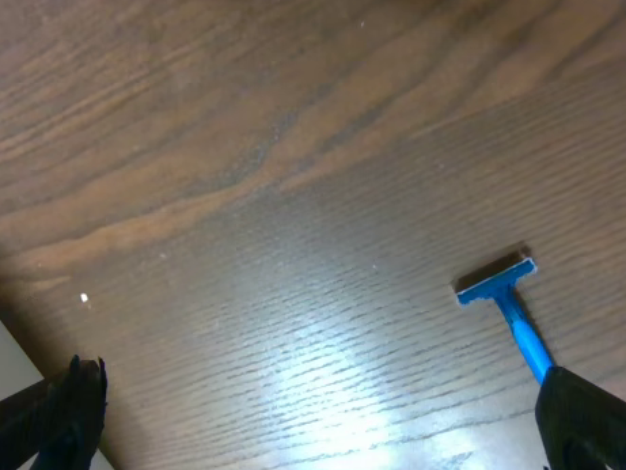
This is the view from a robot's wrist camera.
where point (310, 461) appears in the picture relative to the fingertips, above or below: below
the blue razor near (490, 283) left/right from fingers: 0.09 m to the right
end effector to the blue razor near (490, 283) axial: 0.13 m
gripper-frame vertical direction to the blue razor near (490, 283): down
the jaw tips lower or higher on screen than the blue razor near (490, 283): lower
